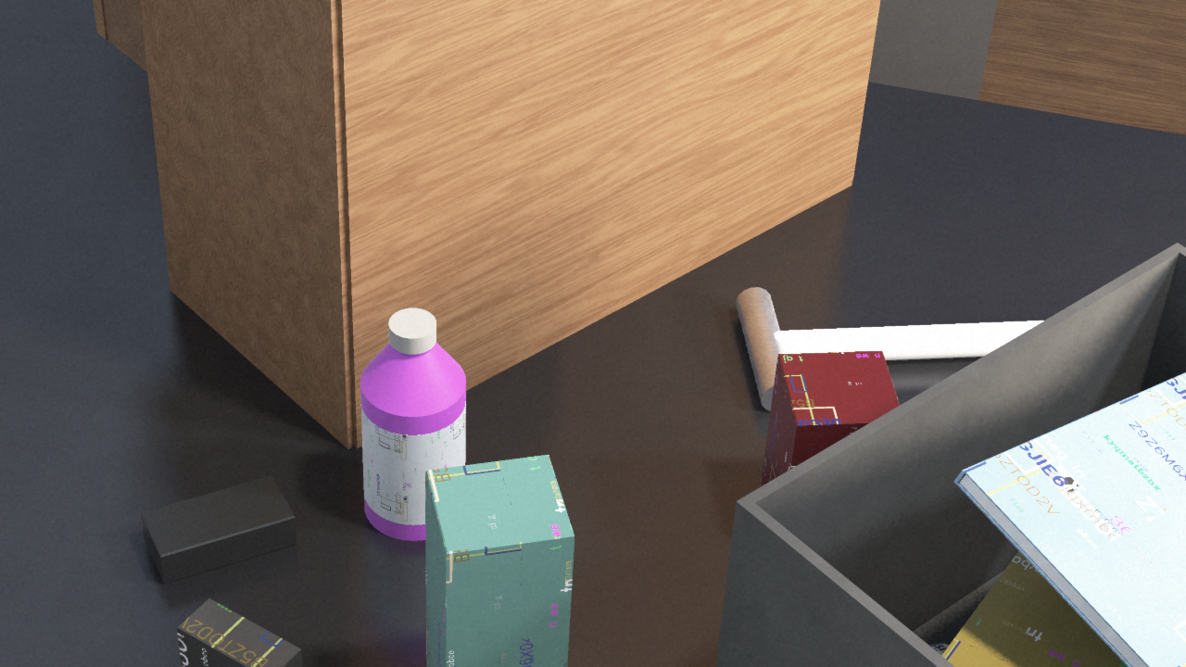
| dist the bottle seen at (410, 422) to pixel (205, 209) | 0.9 feet. |
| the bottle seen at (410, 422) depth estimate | 4.4 feet. |
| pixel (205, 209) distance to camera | 4.9 feet. |
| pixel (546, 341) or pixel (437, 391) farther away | Pixel (546, 341). |
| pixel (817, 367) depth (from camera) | 4.5 feet. |
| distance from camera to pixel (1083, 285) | 5.5 feet. |
